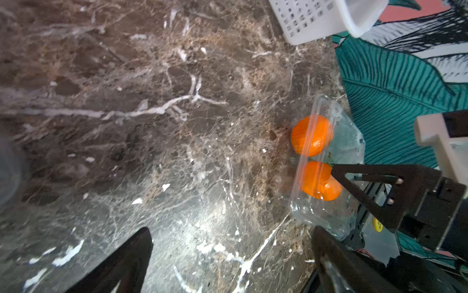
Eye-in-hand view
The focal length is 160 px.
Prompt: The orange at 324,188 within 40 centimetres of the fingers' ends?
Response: yes

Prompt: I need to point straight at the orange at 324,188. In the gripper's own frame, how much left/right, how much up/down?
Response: 13.0 centimetres right, then 6.7 centimetres down

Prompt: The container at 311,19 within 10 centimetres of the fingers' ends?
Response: no

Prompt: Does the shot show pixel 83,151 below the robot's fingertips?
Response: no

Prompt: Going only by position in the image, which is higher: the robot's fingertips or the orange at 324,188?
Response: the orange at 324,188

